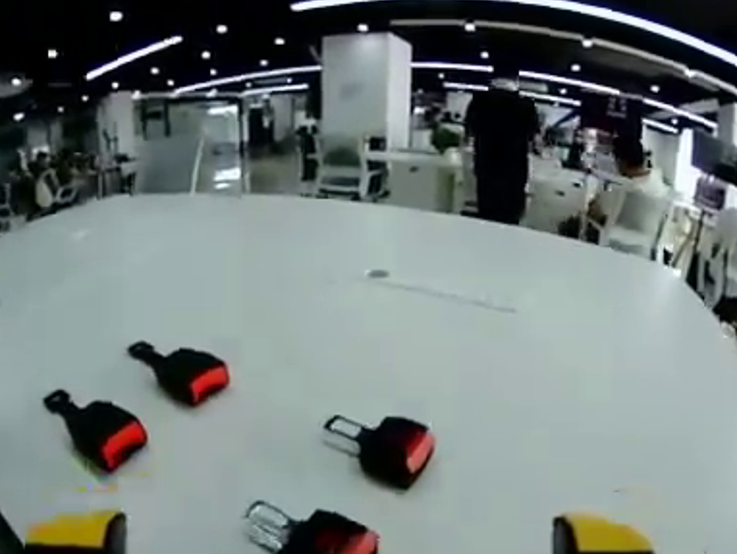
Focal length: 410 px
<question>Need depth of pixel (x=562, y=43) from the camera.
[A] 16.52 m
[B] 8.62 m
[C] 4.49 m
[D] 2.34 m</question>
<answer>C</answer>
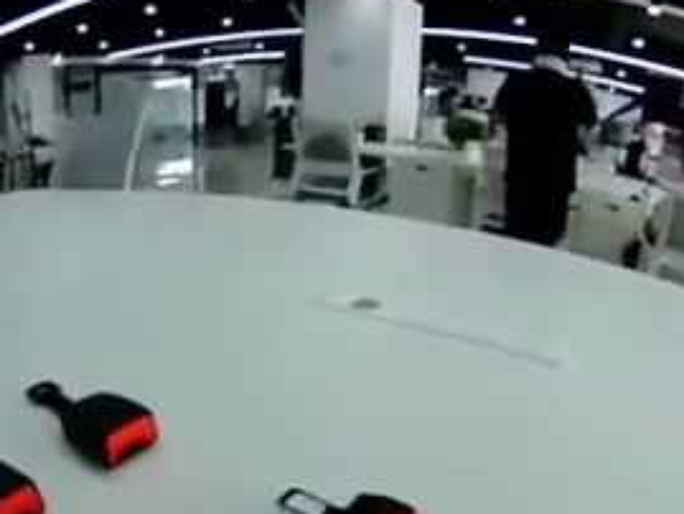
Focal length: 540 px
<question>Need depth of pixel (x=202, y=115) from the camera.
[A] 4.33 m
[B] 6.10 m</question>
<answer>B</answer>
